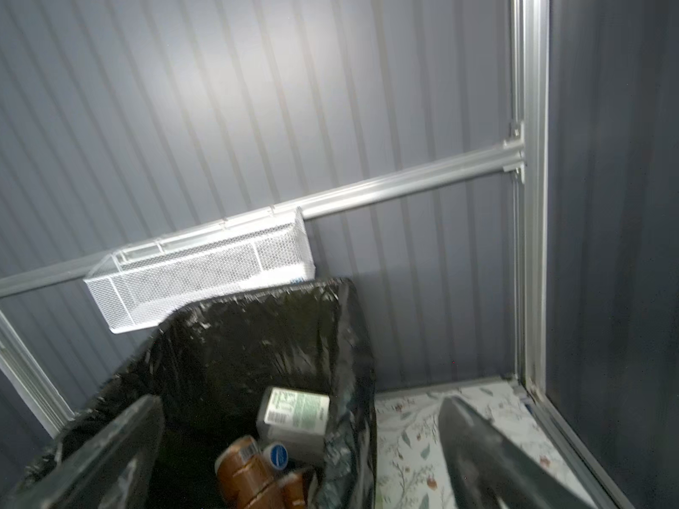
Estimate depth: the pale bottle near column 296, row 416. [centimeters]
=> The camera is 43.2cm from the pale bottle near column 296, row 416.
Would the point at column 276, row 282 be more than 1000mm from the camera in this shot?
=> No.
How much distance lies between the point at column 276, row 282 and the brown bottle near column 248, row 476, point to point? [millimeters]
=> It comes to 250mm.
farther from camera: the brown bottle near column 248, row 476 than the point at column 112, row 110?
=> No.
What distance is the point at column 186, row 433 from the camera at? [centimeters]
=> I'd estimate 39.6cm.
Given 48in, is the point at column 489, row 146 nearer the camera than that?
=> Yes.
